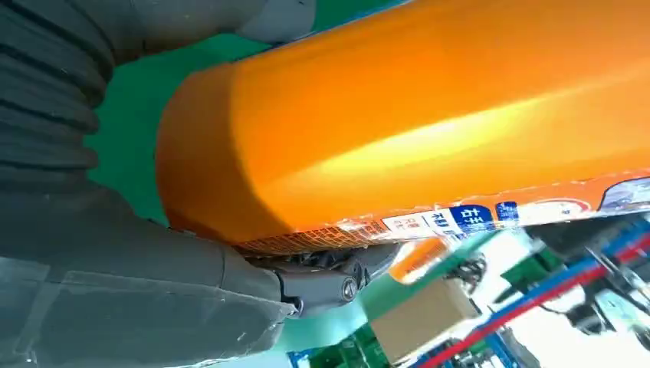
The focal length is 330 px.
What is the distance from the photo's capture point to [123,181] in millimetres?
230

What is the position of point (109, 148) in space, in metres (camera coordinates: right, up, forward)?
(-0.135, 0.024, 0.207)

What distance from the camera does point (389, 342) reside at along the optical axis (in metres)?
0.856

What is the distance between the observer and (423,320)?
0.827m

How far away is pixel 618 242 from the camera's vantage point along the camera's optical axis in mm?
2064

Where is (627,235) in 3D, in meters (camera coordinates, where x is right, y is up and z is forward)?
(1.902, -0.311, 2.069)

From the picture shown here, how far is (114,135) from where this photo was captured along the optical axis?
202mm

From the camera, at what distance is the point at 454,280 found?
84.3 cm

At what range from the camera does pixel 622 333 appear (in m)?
3.293

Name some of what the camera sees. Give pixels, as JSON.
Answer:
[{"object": "bottle", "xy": [428, 123]}]

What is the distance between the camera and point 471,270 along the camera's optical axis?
838mm
